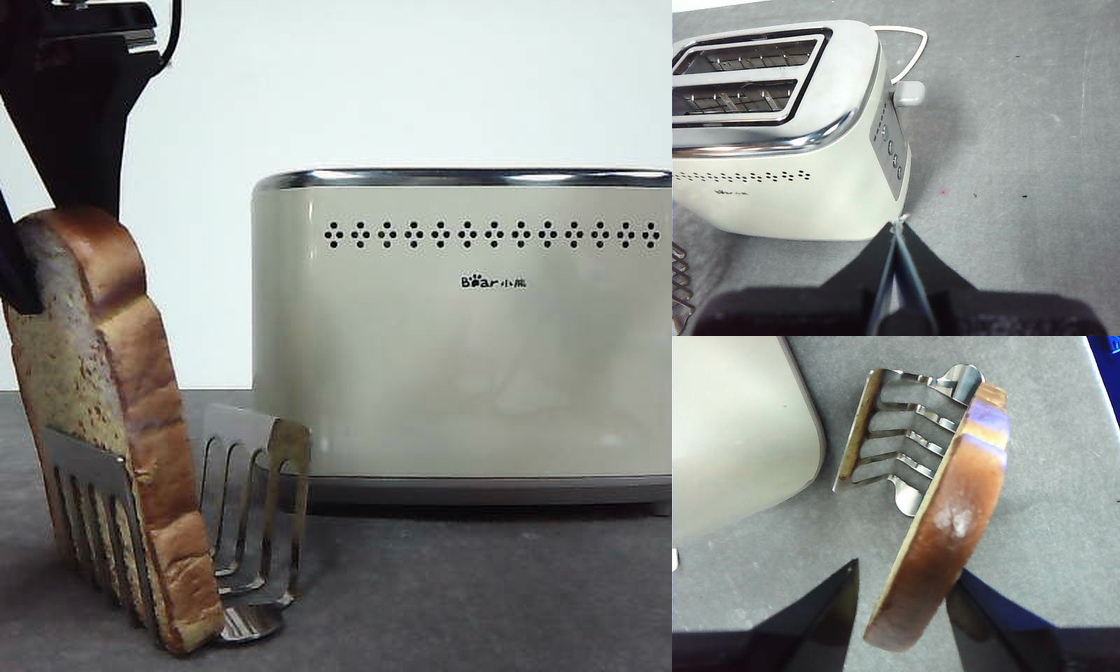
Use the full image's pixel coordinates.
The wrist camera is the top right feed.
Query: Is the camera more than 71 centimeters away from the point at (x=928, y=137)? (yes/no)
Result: No
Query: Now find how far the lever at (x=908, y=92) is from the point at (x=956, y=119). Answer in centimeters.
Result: I get 16.8 centimeters.
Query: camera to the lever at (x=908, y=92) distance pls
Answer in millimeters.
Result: Looks like 278 millimeters.
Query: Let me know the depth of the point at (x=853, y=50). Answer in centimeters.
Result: The camera is 25.5 centimeters from the point at (x=853, y=50).
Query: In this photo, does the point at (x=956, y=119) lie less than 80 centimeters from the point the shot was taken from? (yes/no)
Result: Yes
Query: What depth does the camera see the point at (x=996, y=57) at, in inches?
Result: It's 19.2 inches away.
